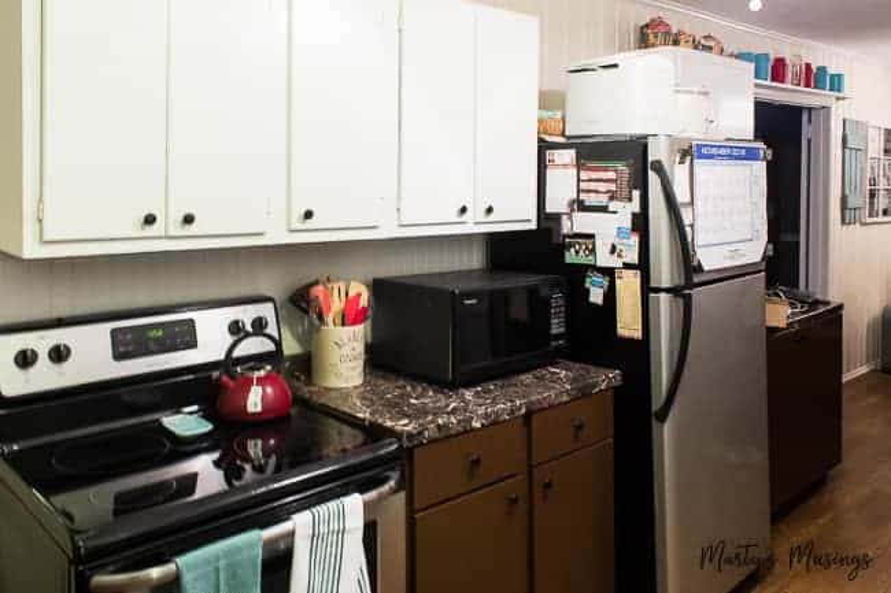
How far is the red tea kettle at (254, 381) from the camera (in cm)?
193.1
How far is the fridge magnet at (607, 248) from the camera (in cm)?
245.7
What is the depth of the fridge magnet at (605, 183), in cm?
245.1
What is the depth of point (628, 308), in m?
2.426
